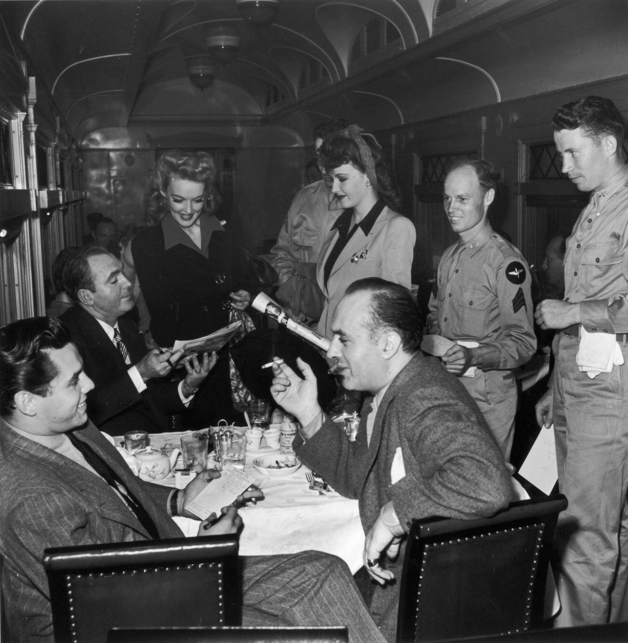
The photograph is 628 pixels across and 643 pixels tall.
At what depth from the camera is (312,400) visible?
82.6 inches

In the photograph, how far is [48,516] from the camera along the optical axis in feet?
4.72

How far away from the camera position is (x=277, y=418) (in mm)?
2555

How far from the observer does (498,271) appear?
288cm

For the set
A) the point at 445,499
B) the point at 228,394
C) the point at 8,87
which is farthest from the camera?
the point at 228,394

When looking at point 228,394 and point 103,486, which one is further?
point 228,394

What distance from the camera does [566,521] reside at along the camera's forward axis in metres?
2.42

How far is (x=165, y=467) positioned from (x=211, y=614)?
679 mm

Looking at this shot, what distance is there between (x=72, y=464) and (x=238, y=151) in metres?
2.73

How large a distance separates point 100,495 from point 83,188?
291 cm

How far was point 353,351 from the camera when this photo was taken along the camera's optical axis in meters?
1.84

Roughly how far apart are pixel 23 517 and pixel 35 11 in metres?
2.17

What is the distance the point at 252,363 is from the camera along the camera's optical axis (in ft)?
11.3

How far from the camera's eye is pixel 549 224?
3.73 meters

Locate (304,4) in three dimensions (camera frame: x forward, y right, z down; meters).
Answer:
(3.61, -0.05, -1.71)

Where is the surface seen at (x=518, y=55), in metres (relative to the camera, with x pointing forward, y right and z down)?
(3.42, 1.04, -1.36)

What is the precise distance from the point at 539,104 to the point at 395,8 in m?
0.90

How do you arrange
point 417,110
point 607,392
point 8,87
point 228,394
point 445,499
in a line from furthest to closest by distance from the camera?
point 417,110, point 228,394, point 8,87, point 607,392, point 445,499

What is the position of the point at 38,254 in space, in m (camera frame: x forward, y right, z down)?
(3.46, -1.42, -0.34)

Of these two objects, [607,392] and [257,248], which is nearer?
[607,392]

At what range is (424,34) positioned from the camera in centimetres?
341

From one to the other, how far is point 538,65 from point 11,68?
2.48m
